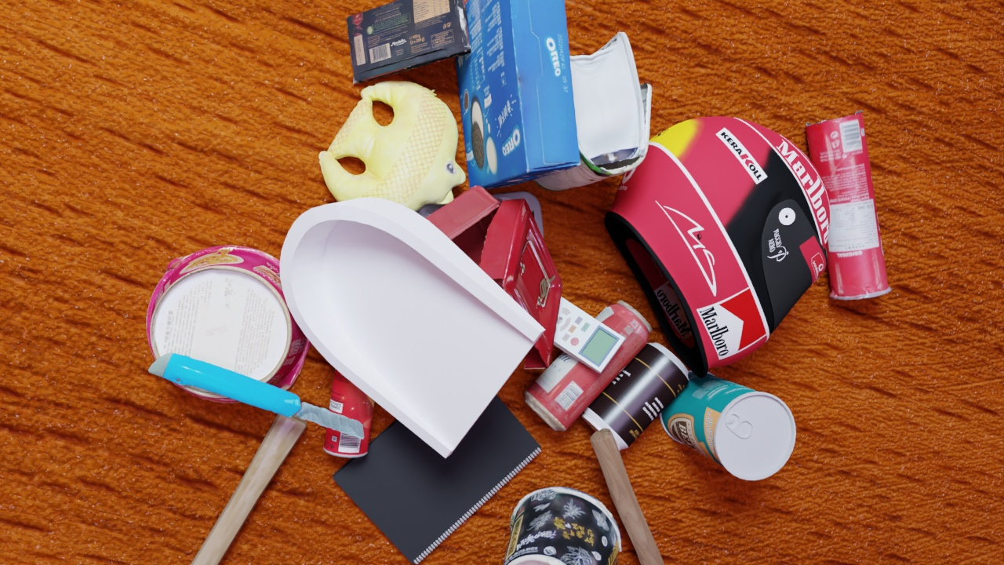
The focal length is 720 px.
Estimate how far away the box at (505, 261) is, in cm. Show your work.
Opposite edges: (433, 204), (545, 368)
Actual span across the view: about 21.7 cm
Span in pixels = sqrt((545 - 433)^2 + (368 - 204)^2) = 199 px
Depth = focal length * actual span / span in pixels = 720 * 21.7 / 199 = 78.5 cm
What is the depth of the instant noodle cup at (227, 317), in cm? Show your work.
Opposite edges: (148, 341), (308, 341)
Actual span across the view: about 17.1 cm
Span in pixels = 308 - 148 = 160 px
Depth = focal length * actual span / span in pixels = 720 * 17.1 / 160 = 77.0 cm
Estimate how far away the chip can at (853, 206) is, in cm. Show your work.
Opposite edges: (833, 119), (861, 299)
Actual span across the view: about 23.6 cm
Span in pixels = sqrt((861 - 833)^2 + (299 - 119)^2) = 182 px
Depth = focal length * actual span / span in pixels = 720 * 23.6 / 182 = 93.4 cm
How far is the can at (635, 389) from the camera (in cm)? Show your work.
Opposite edges: (672, 352), (597, 430)
Actual span across the view: about 13.2 cm
Span in pixels = sqrt((672 - 597)^2 + (430 - 352)^2) = 108 px
Depth = focal length * actual span / span in pixels = 720 * 13.2 / 108 = 88.0 cm
